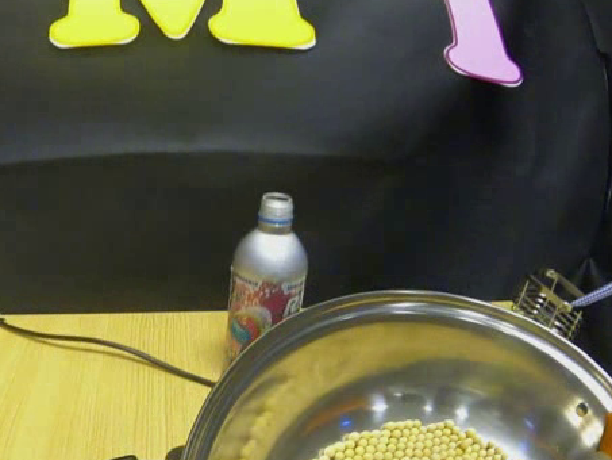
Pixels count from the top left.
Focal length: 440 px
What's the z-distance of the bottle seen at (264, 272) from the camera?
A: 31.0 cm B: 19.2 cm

A

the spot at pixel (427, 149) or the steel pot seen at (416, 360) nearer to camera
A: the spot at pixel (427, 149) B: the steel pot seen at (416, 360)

B

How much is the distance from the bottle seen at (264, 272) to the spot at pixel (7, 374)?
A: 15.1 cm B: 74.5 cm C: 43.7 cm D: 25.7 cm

D

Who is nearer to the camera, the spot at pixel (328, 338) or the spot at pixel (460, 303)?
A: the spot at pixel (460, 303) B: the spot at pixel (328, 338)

B

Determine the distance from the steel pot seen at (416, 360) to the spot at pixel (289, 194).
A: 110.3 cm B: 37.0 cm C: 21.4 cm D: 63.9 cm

B

